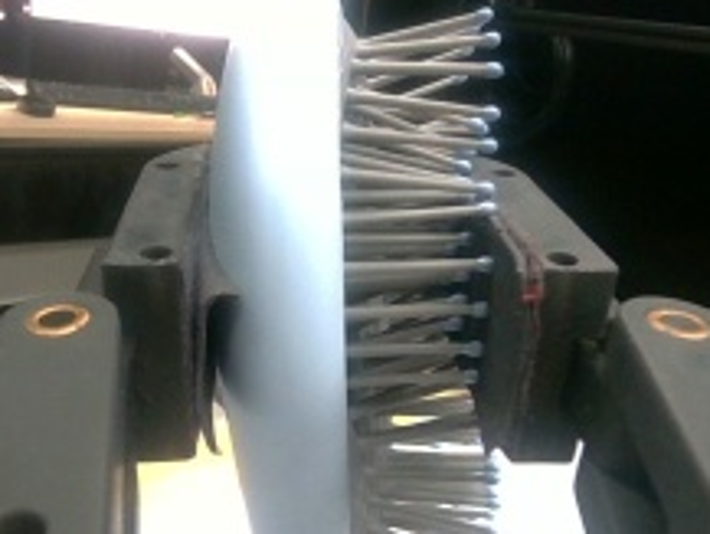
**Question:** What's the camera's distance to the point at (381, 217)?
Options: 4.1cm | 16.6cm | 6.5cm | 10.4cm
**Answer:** 10.4cm

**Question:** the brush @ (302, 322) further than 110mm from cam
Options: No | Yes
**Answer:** No

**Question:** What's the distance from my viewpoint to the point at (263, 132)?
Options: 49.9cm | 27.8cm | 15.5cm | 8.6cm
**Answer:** 8.6cm

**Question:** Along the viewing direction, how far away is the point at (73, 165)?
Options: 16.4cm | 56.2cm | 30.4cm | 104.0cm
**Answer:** 104.0cm

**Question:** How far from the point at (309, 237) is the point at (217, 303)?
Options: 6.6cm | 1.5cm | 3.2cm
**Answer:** 1.5cm

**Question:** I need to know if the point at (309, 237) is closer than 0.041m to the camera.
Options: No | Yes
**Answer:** No

